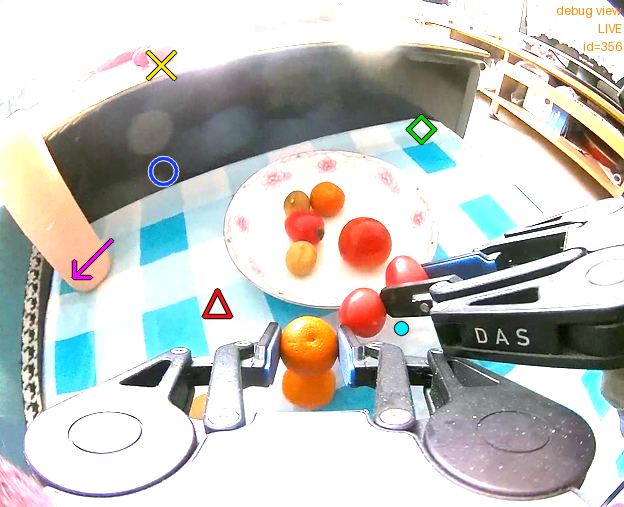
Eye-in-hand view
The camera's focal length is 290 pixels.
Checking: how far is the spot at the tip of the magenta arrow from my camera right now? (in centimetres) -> About 21.3 cm.
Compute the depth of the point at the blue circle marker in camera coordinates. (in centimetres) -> About 29.8 cm.
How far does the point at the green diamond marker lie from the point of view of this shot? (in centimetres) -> About 36.9 cm.
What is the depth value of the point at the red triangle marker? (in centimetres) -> About 23.2 cm.
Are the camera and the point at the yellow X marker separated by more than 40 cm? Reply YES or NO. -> NO.
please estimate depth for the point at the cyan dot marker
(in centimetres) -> About 21.5 cm.
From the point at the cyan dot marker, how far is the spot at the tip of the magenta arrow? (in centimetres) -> About 30.1 cm.
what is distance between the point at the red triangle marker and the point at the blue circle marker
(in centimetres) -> About 18.1 cm.
